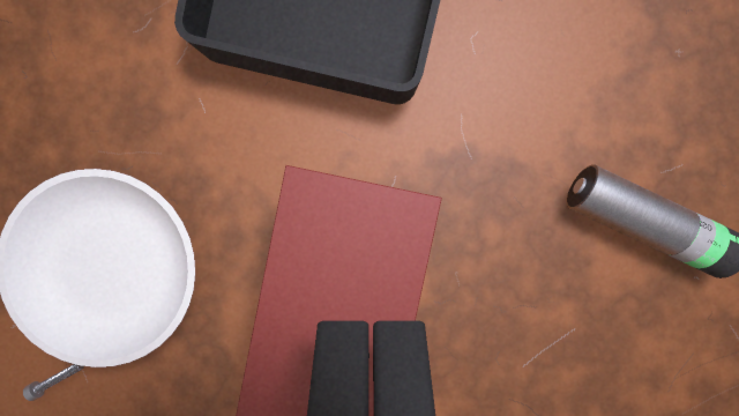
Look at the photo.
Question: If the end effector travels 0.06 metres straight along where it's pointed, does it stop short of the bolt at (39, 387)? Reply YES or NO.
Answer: NO.

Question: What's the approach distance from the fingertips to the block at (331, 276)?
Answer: To be level with the block at (331, 276), the gripper must still advance 2.8 centimetres.

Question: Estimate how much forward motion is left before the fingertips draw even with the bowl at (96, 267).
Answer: Counting only the direction the gripper points, the bowl at (96, 267) is ahead of the jaw tips by 6.6 centimetres.

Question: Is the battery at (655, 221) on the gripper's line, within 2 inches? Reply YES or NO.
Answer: NO.

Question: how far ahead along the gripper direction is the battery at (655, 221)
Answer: Depth-wise, along the approach, the battery at (655, 221) lies in front of the fingers by 6.4 centimetres.

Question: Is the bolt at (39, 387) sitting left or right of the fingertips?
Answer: Compared with the jaws, the bolt at (39, 387) is off to the left.

